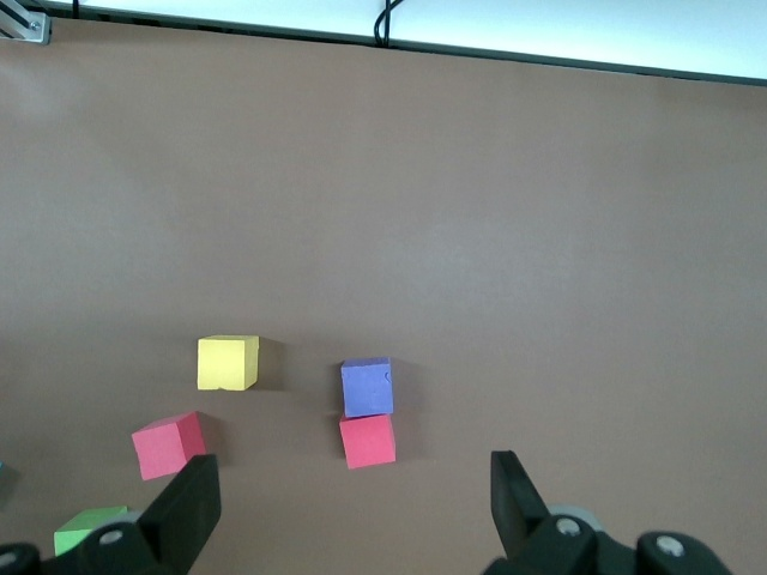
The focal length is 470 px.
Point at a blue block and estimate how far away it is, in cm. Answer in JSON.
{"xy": [368, 394], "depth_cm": 56.5}
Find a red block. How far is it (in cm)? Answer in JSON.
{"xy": [368, 436], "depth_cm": 56.2}
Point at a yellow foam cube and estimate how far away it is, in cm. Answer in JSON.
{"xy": [228, 358], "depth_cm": 56.5}
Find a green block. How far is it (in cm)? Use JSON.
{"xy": [76, 524], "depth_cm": 58.5}
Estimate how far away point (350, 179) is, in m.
0.625
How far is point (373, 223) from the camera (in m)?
0.624
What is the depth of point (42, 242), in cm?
63.4
